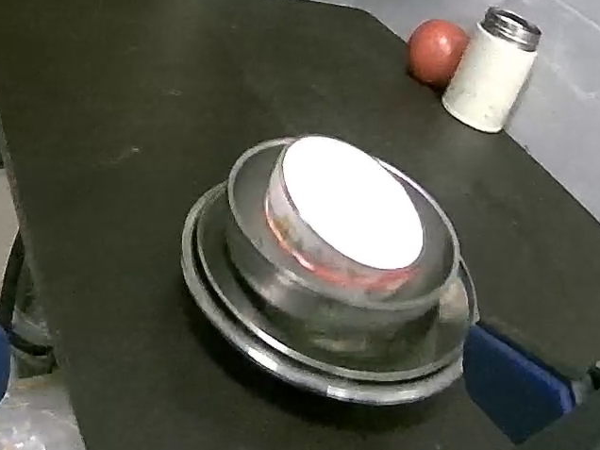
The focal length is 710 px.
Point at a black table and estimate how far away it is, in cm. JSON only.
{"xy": [135, 63], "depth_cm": 56.0}
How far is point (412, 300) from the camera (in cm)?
32.5
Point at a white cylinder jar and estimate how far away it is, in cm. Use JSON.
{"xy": [491, 82], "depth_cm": 62.9}
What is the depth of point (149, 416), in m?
0.288
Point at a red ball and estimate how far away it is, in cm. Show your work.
Location: (437, 51)
Edge pixels: (419, 81), (448, 21)
Span in the image = sqrt((448 - 419)**2 + (81 - 21)**2) = 67 px
Physical span ~ 6.9 cm
Depth = focal length * physical span / span in the image = 710 * 6.9 / 67 = 73.1 cm
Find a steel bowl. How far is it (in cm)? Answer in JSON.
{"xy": [305, 308], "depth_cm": 31.3}
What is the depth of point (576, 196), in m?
0.598
